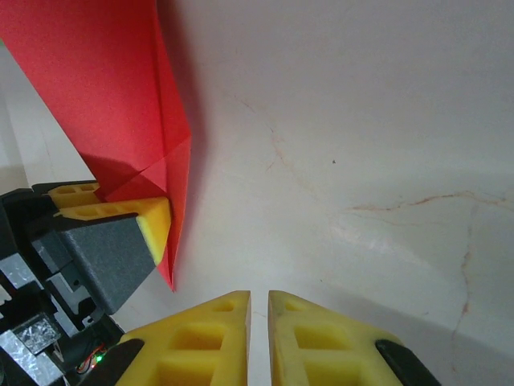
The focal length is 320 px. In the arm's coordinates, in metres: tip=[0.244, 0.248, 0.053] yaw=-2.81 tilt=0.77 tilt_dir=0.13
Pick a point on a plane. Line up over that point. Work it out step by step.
Plane: pixel (96, 80)
Where the gripper would land: (335, 254)
Error right in the image ≈ -0.108 m
Error up in the image ≈ 0.065 m
Image right, in the arm's axes = (cos(yaw), sin(yaw)) = (cos(-2.81), sin(-2.81)) = (-0.946, -0.326)
Image up, in the arm's axes = (-sin(yaw), cos(yaw)) = (0.326, -0.946)
Move = error right * image right + error up * image up = -0.108 * (-0.946, -0.326) + 0.065 * (0.326, -0.946) = (0.123, -0.026) m
New position = tip + move = (0.244, 0.248) + (0.123, -0.026) = (0.367, 0.222) m
Length of the move = sqrt(0.123^2 + (-0.026)^2) = 0.126 m
Lined up before moving (within 0.02 m)? 0.126 >= 0.02, so no
